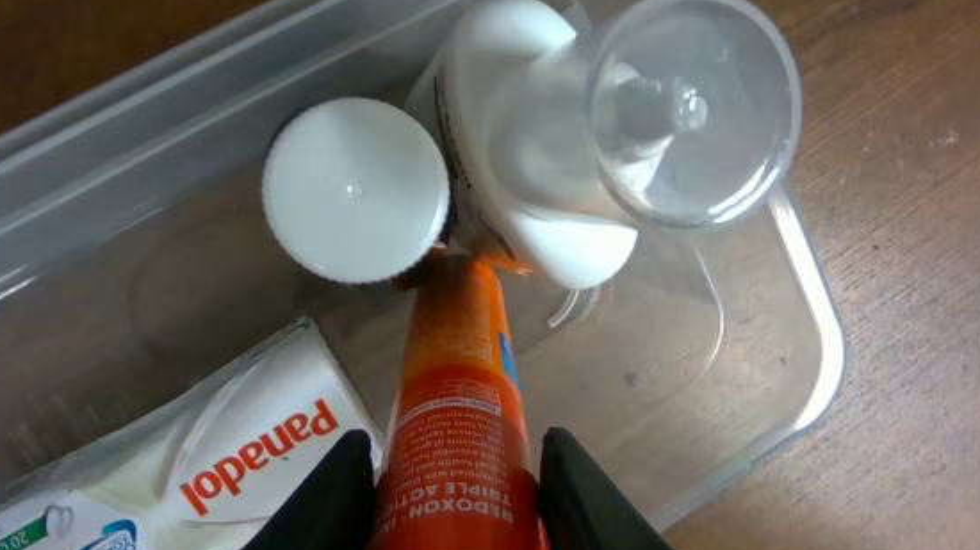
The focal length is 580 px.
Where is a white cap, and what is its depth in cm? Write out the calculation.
Pixel: (357, 182)
Edge pixels: (262, 190), (448, 190)
Apparent span = 448 - 262 = 186 px
Actual span ≈ 2.9 cm
Depth = focal length * actual span / apparent span = 580 * 2.9 / 186 = 9.0 cm
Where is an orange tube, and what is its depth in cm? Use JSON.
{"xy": [455, 520], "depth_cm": 6.7}
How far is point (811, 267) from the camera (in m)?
0.243
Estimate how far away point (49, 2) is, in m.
0.182
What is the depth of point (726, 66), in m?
0.072
